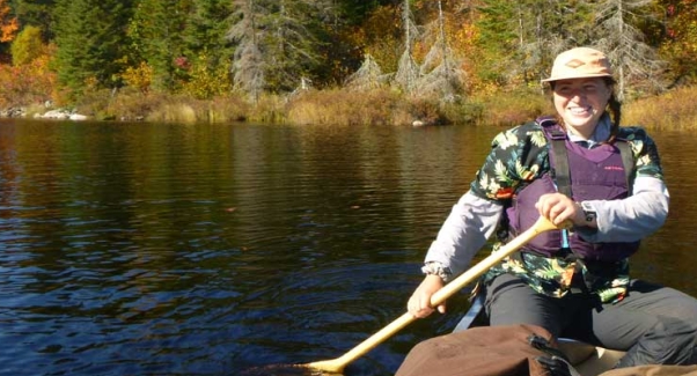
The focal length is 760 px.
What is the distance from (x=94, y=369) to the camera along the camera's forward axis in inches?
188

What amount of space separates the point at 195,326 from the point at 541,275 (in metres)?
2.79

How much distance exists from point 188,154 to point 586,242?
1754 cm

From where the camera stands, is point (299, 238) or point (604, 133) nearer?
point (604, 133)

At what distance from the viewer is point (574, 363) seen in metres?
3.79

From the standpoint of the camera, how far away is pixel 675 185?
1341 centimetres

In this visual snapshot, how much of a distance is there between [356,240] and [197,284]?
2.48 metres

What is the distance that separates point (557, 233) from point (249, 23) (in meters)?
41.5

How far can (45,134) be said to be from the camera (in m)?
30.5

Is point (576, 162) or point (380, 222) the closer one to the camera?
point (576, 162)

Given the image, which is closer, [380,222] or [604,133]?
[604,133]

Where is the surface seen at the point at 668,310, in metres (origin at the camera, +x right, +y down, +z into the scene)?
(1.48, 0.57, 3.62)

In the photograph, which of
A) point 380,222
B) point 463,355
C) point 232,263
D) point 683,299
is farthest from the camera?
point 380,222

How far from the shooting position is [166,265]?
762cm

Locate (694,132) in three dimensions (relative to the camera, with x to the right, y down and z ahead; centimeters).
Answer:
(1150, -185, 2631)

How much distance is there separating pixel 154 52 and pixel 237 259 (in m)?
47.5

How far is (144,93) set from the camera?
50.3 meters

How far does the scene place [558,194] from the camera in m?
3.48

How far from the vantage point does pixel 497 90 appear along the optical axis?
4084 centimetres

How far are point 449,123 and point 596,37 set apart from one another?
848 cm

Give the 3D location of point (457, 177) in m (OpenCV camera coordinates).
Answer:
(2.07, -0.20, 14.72)

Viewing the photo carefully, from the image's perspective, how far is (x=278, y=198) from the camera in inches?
482

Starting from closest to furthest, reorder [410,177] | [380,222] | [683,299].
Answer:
1. [683,299]
2. [380,222]
3. [410,177]
